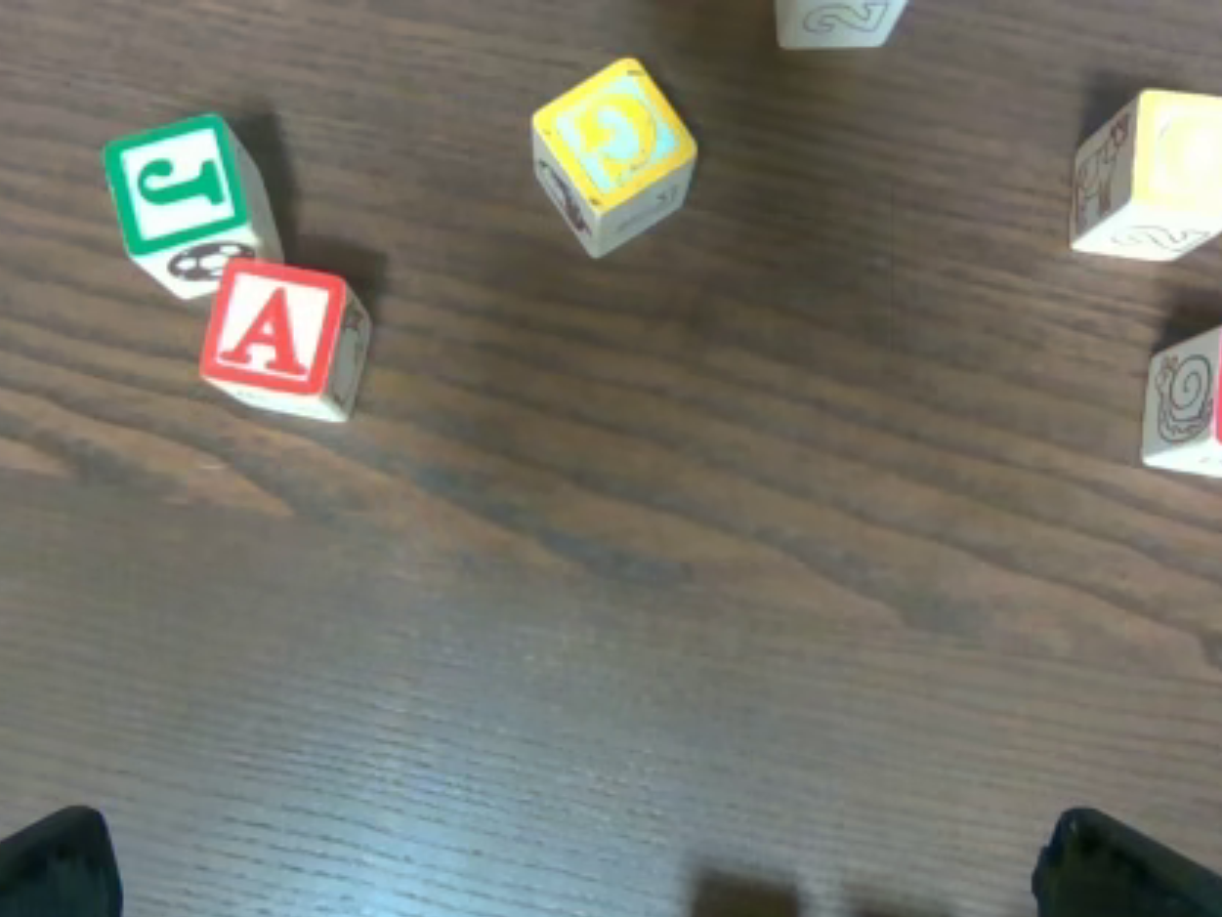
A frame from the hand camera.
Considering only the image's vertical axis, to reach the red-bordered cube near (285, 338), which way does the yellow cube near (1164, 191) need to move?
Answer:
down
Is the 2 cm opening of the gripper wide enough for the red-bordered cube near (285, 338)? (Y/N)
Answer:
N
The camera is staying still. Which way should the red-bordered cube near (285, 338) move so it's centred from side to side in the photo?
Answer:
right
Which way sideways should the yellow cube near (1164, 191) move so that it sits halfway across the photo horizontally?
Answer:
left
